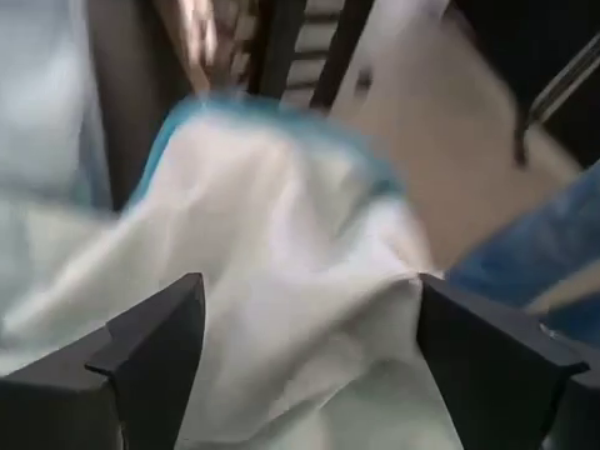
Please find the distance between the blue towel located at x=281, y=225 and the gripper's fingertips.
2.1 centimeters
